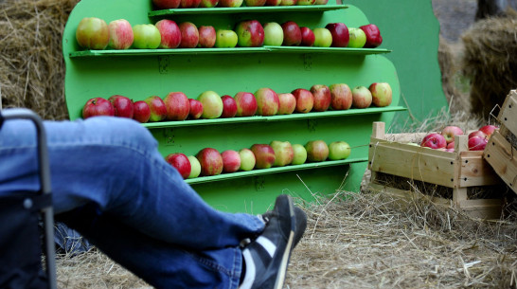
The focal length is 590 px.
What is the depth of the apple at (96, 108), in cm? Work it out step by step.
Edges: (81, 112), (114, 109)
Actual size ≈ 16.8 cm
Size in the image = √((114 − 81)² + (112 − 109)²) = 33 px
Depth = focal length × actual size / size in the image = 590 × 16.8 / 33 = 300.4 cm
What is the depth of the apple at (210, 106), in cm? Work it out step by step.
Edges: (210, 90), (210, 119)
Actual size ≈ 16.3 cm
Size in the image = 119 − 90 = 29 px
Depth = focal length × actual size / size in the image = 590 × 16.3 / 29 = 331.6 cm
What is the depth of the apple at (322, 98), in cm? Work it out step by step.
Edges: (320, 84), (320, 111)
Actual size ≈ 17.6 cm
Size in the image = 111 − 84 = 27 px
Depth = focal length × actual size / size in the image = 590 × 17.6 / 27 = 384.6 cm
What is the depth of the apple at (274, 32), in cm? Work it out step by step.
Edges: (273, 22), (273, 46)
Actual size ≈ 14.7 cm
Size in the image = 46 − 22 = 24 px
Depth = focal length × actual size / size in the image = 590 × 14.7 / 24 = 361.4 cm
